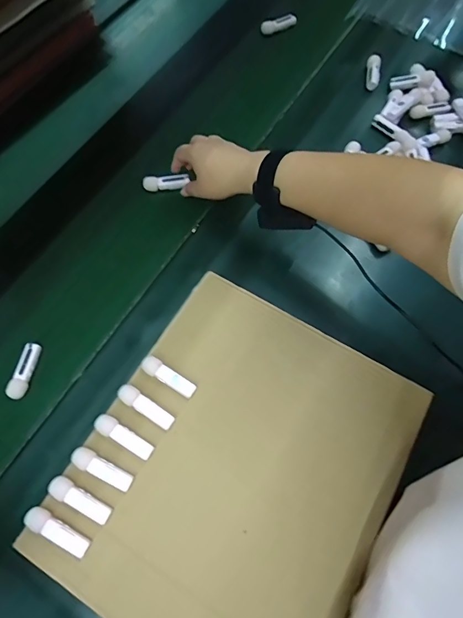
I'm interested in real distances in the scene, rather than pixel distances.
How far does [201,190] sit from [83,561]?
416 millimetres

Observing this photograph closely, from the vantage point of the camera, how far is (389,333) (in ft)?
1.645

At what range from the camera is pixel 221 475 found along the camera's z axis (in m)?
0.405

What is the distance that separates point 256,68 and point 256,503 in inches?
30.03

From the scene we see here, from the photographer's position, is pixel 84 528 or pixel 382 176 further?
pixel 84 528

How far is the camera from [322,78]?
0.638 meters

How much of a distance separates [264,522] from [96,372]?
24.7 centimetres

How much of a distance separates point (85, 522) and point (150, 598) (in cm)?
9.2

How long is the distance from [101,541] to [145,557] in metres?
0.045

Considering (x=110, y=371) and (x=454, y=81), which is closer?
(x=110, y=371)

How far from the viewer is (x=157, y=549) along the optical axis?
1.244ft

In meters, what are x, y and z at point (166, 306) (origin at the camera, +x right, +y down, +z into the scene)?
(-0.083, -0.003, 0.493)

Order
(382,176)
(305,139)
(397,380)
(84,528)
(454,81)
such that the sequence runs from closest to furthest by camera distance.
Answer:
(382,176), (84,528), (397,380), (305,139), (454,81)

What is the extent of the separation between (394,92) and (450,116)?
0.095m

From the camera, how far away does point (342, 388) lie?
1.449ft

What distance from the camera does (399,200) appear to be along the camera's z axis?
328 millimetres

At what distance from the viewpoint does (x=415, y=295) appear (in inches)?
17.45

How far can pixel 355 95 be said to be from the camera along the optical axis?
638 millimetres

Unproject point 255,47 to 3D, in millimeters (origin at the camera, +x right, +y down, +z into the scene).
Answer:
(45, -493, 737)

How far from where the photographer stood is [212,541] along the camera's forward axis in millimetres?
385

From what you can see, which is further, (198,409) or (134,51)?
(134,51)

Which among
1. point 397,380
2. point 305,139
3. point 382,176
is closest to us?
point 382,176

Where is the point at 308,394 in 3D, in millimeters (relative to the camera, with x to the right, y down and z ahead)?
(87, 96, 441)
